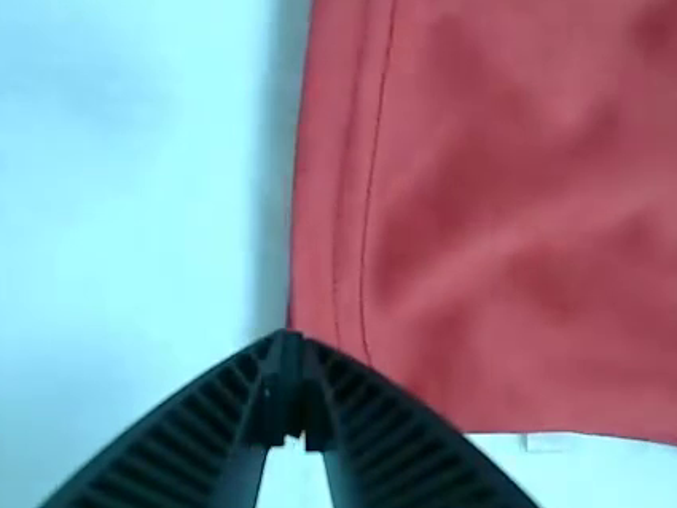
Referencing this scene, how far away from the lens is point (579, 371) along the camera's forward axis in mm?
188

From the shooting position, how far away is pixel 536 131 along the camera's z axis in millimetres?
174

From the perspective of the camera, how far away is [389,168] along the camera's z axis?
171mm

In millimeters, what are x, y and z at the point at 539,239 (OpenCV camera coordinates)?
(50, -4, 178)

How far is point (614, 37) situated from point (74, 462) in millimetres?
182

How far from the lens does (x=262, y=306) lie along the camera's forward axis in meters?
0.190

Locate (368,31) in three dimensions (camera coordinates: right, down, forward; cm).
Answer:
(0.7, -5.2, 16.6)

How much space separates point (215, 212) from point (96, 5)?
0.186ft

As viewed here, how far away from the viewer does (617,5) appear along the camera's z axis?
167mm

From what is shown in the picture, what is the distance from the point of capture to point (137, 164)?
18.2 centimetres

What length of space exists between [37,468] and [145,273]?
6.9 centimetres

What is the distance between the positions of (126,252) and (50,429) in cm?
5.8

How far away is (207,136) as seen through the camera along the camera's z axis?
17.9 cm

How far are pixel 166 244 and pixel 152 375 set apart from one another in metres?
0.038

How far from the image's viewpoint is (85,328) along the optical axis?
195mm

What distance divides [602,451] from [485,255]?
0.066 metres

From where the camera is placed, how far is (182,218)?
0.608ft

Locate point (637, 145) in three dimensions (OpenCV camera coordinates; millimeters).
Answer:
(72, -26, 174)
